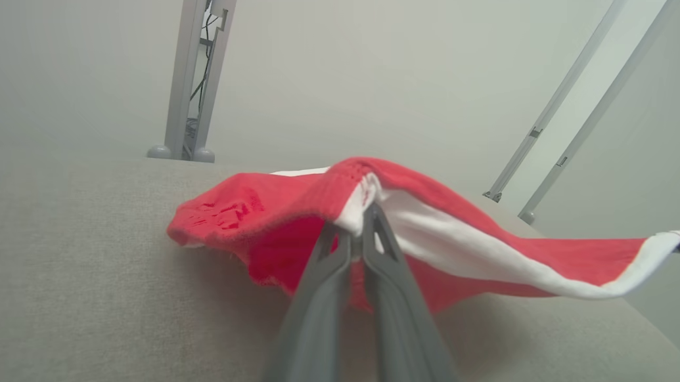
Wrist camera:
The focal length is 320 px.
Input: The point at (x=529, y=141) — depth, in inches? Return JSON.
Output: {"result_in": 39.5}
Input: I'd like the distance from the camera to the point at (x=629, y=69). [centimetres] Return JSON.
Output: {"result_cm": 72.3}
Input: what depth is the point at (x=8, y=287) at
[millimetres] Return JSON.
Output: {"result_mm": 183}
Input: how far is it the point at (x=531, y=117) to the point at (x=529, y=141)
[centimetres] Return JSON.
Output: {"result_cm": 7.8}
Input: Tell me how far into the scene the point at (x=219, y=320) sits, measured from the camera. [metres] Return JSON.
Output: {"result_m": 0.209}
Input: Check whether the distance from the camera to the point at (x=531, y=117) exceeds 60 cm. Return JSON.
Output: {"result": true}
